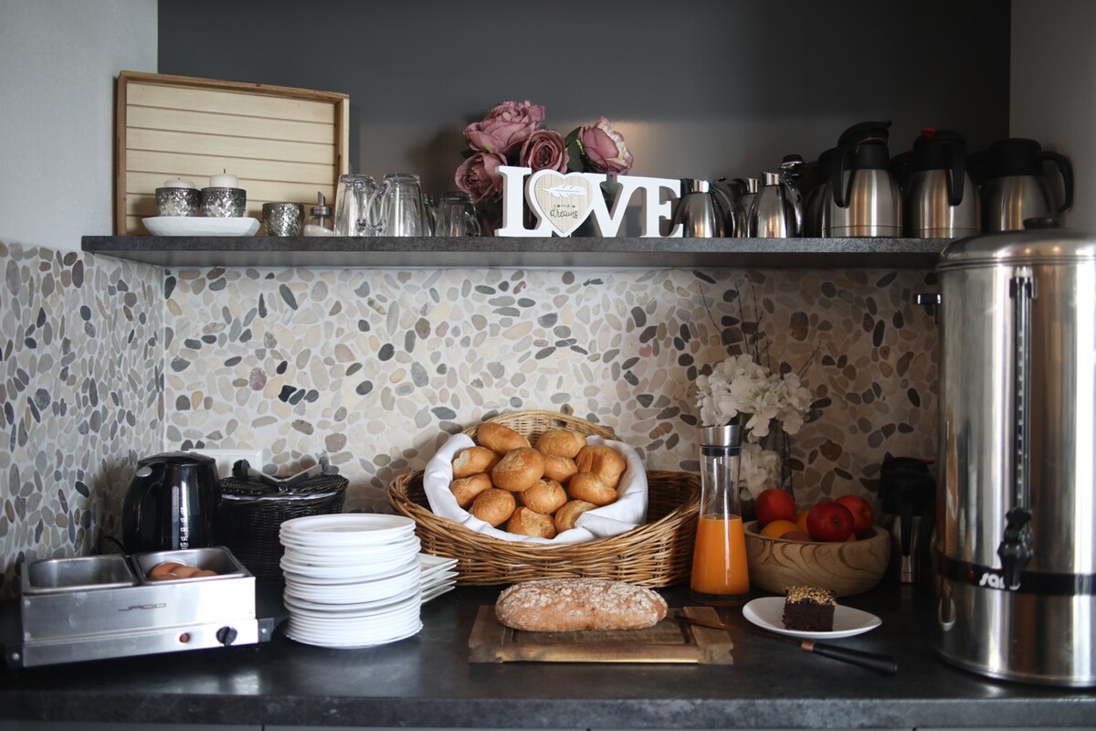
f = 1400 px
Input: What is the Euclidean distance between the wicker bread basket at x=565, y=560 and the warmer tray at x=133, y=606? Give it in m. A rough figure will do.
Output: 0.7 meters
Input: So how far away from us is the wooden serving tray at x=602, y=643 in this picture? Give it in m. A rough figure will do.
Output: 2.0 meters
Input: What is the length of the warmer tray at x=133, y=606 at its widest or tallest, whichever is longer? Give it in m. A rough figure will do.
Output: 0.3 meters
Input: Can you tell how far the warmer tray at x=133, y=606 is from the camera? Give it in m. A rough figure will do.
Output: 2.0 meters
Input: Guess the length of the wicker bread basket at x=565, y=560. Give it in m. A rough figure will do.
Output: 0.5 meters
